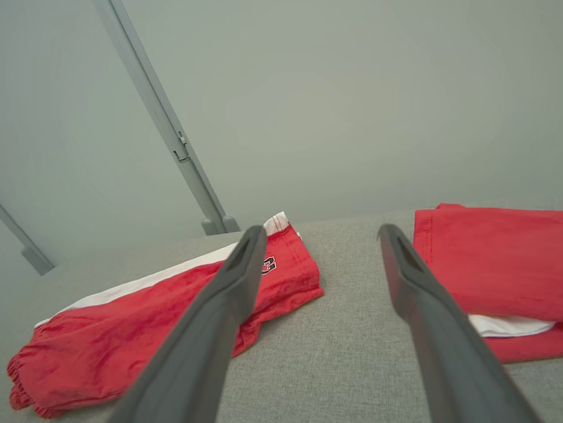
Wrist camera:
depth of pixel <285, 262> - 12.1 inches
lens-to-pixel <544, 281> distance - 7.3 inches
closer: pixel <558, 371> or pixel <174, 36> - Pixel <558, 371>
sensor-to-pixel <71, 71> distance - 27.0 inches
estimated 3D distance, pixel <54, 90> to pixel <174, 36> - 14.3 inches
